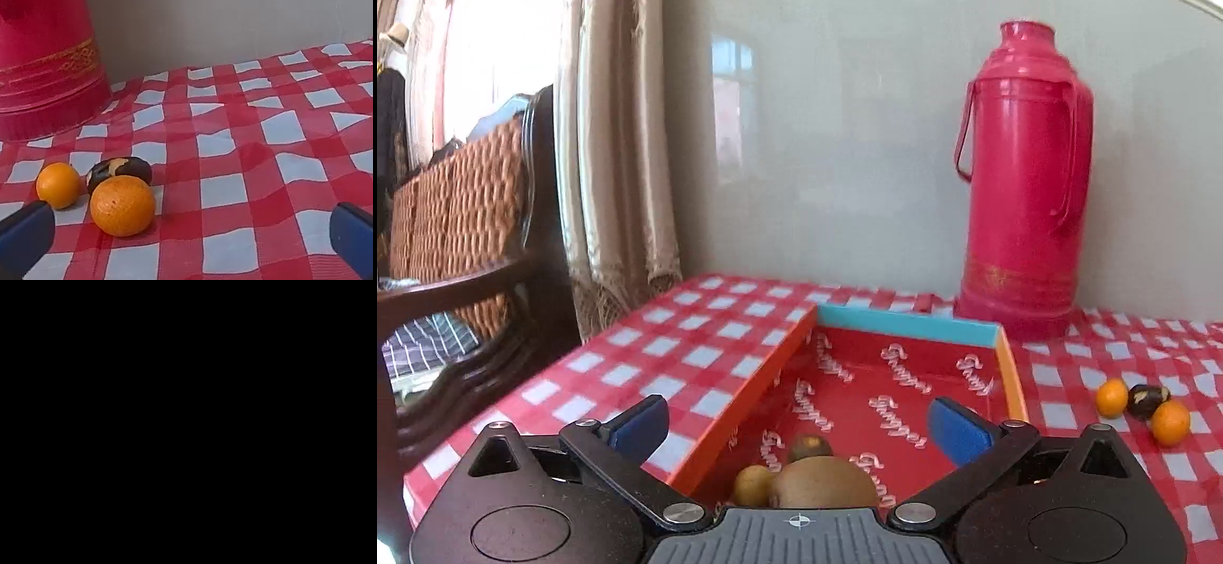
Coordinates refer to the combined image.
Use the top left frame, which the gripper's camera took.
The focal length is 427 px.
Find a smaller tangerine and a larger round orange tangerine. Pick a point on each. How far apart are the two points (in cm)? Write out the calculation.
Smaller tangerine: pixel (59, 185), depth ~ 28.3 cm
Larger round orange tangerine: pixel (122, 204), depth ~ 24.0 cm
Gap across the image ~ 5.2 cm
Depth gap = 28.3 - 24.0 = 4.3 cm
Total distance = sqrt(gap across the image**2 + depth gap**2) = sqrt(5.2**2 + 4.3**2) = 6.7 cm
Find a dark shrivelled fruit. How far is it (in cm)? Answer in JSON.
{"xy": [120, 168], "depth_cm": 27.1}
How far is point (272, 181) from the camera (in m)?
0.276
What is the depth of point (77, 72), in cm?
42.6
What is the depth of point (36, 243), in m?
0.114
